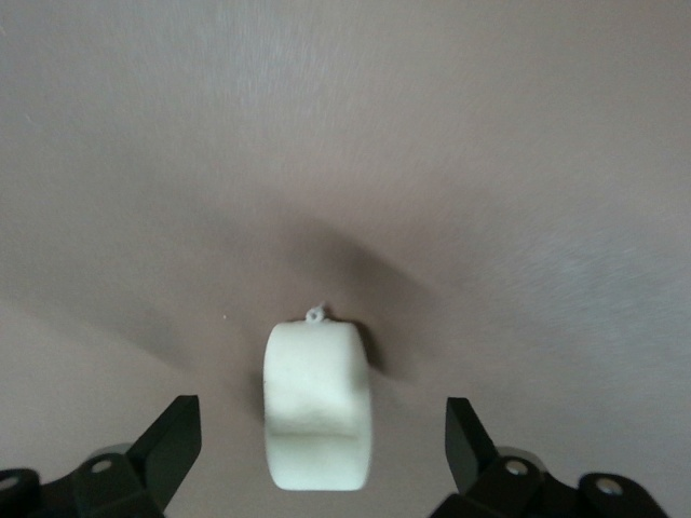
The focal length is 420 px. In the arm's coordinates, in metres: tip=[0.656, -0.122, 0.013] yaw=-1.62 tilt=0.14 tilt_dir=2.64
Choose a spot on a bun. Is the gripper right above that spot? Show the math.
Bun: at (319, 405)
Going straight down, the gripper lands at: (322, 421)
Gap right in the image ~ 0.001 m
Gap up in the image ~ 0.017 m
Image right, in the arm's axes = (cos(yaw), sin(yaw)) = (cos(-1.62), sin(-1.62)) = (-0.049, -0.999)
Image up, in the arm's axes = (-sin(yaw), cos(yaw)) = (0.999, -0.049)
Move = gap right * image right + gap up * image up = 0.001 * (-0.049, -0.999) + 0.017 * (0.999, -0.049) = (0.017, -0.002) m
Target = tip + move = (0.656, -0.122) + (0.017, -0.002) = (0.673, -0.124) m
Distance to move = sqrt(0.017**2 + (-0.002)**2) = 0.017 m
Lined up (within 0.02 m)? 0.017 < 0.02, so yes
